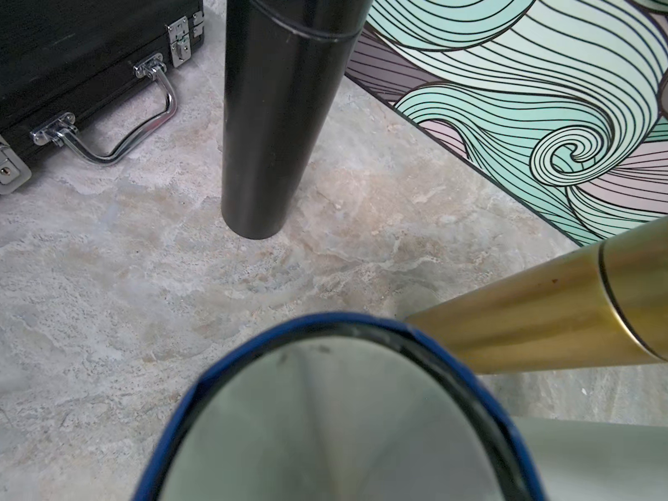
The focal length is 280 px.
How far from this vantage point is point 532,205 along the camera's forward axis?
528 millimetres

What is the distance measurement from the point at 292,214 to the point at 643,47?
0.457 metres

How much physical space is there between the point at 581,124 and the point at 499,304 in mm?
391

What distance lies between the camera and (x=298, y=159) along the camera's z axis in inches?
7.91

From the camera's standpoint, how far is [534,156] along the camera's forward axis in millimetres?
469

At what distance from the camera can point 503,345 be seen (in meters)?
0.194

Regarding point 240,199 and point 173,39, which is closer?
point 240,199

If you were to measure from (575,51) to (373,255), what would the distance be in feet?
1.174

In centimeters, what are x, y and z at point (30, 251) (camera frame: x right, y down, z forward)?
(-23.4, 0.1, 21.9)

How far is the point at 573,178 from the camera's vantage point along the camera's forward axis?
47.1 cm

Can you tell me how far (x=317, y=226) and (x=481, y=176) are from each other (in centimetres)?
32.4

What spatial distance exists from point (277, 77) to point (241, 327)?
193 mm

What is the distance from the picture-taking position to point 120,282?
23.3 centimetres

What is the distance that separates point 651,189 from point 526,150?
0.640ft

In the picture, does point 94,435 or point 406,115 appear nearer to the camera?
point 94,435

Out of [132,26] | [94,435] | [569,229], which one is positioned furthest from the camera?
[569,229]

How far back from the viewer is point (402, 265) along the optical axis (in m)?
0.346

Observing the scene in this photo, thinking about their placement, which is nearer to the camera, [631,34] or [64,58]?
[64,58]

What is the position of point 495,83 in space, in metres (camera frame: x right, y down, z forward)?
(0.238, -0.230, 0.414)

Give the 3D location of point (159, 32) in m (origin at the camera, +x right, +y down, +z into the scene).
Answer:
(-0.171, -0.200, 0.280)

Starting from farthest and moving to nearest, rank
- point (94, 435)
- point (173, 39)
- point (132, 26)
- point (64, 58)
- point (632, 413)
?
1. point (632, 413)
2. point (173, 39)
3. point (132, 26)
4. point (64, 58)
5. point (94, 435)

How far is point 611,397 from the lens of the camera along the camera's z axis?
0.395 meters

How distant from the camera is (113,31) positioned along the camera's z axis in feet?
0.809
